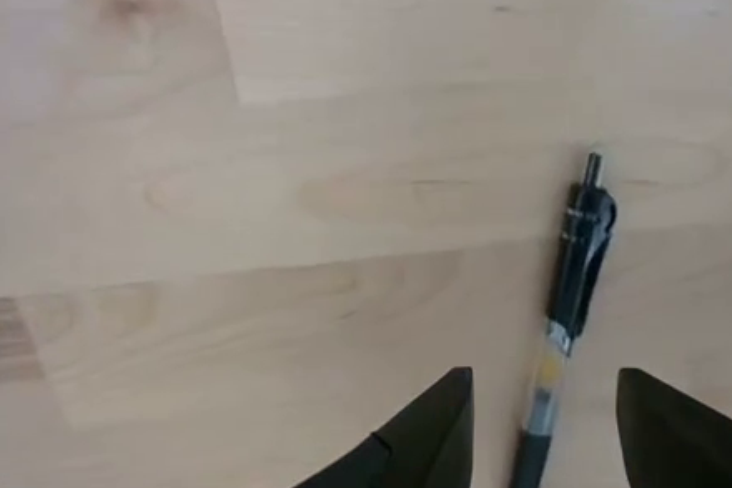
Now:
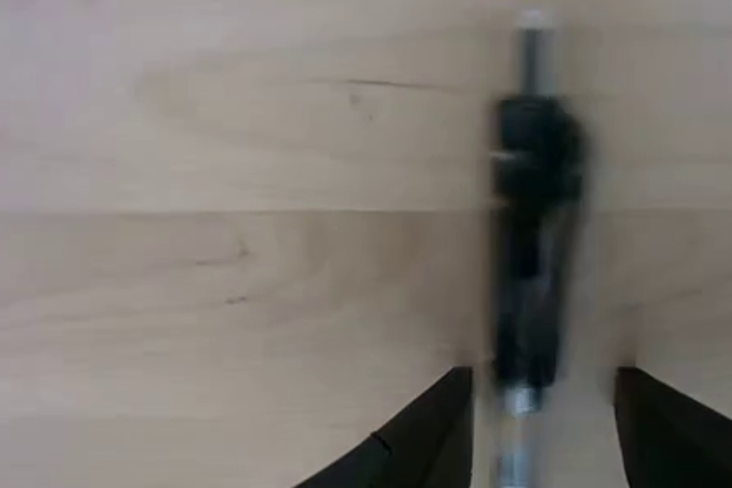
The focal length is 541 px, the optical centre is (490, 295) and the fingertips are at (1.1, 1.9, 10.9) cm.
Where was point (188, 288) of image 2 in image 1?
[315, 311]
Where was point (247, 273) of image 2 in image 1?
[353, 298]
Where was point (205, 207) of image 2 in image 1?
[330, 261]
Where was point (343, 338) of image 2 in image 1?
[413, 332]
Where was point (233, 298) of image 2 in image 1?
[345, 314]
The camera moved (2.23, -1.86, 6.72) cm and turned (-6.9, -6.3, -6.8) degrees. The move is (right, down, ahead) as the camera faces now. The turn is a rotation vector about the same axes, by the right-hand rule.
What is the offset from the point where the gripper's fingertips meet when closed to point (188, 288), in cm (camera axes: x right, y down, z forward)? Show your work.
Match in image 1: (315, 311)
Lens distortion: small
With the camera's turn undone = (315, 311) rotated by (6.9, 6.3, 6.8) degrees = (381, 229)
Parallax in x = 381 − 188 = 193 px
Pixels from centre = 381 − 490 = -109 px
Depth = (focal length × move right − pixels from centre × move ahead) / parallax = (541 × 2.23 − (-109) × 6.72) / 193 = (1206.43 − (-732.48)) / 193 = 1938.91 / 193 = 10.0 cm
Right of the camera = (x − centre x) × depth / focal length = (188 − 490) × 10.0 / 541 = -5.6 cm
Down from the camera = (y − centre y) × depth / focal length = (288 − 295) × 10.0 / 541 = -0.1 cm
Offset = (right, down, depth) − fingertips = (-5.6, -0.1, 10.0) − (1.1, 1.9, 10.9) = (-6.7, -2.0, -0.9) cm
Would the fingertips close on that exact spot? no
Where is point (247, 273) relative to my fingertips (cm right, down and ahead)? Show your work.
Match in image 1: (353, 298)
Lens distortion: small
With the camera's turn undone = (353, 298) rotated by (6.9, 6.3, 6.8) degrees = (418, 221)
Parallax in x = 418 − 247 = 171 px
Pixels from centre = 418 − 490 = -72 px
Depth = (focal length × move right − pixels from centre × move ahead) / parallax = (541 × 2.23 − (-72) × 6.72) / 171 = (1206.43 − (-483.84)) / 171 = 1690.27 / 171 = 9.9 cm
Right of the camera = (x − centre x) × depth / focal length = (247 − 490) × 9.9 / 541 = -4.4 cm
Down from the camera = (y − centre y) × depth / focal length = (273 − 295) × 9.9 / 541 = -0.4 cm
Offset = (right, down, depth) − fingertips = (-4.4, -0.4, 9.9) − (1.1, 1.9, 10.9) = (-5.5, -2.3, -1.0) cm
Would the fingertips close on that exact spot? no
